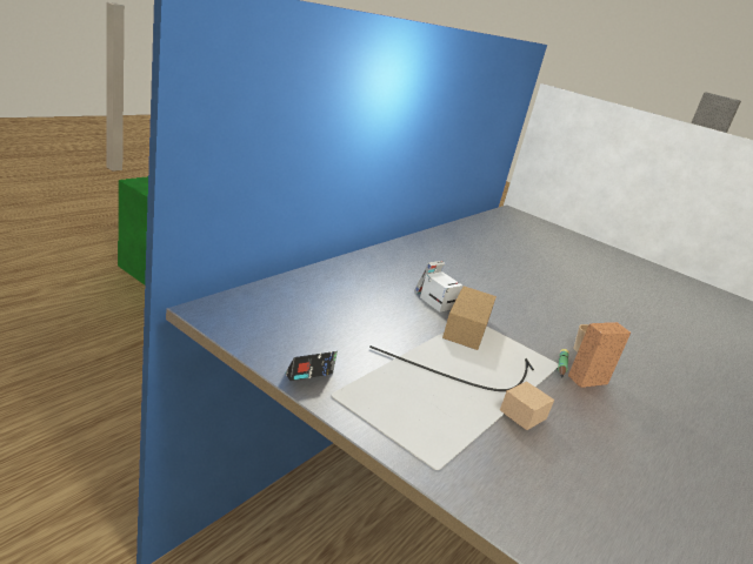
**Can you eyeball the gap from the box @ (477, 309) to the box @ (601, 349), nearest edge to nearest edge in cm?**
18 cm

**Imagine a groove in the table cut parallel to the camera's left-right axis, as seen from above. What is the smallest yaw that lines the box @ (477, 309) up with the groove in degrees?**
71 degrees

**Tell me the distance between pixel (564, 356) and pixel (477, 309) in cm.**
20 cm

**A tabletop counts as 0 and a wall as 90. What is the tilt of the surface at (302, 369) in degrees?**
90 degrees

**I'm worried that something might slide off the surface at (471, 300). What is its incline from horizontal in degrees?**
0 degrees

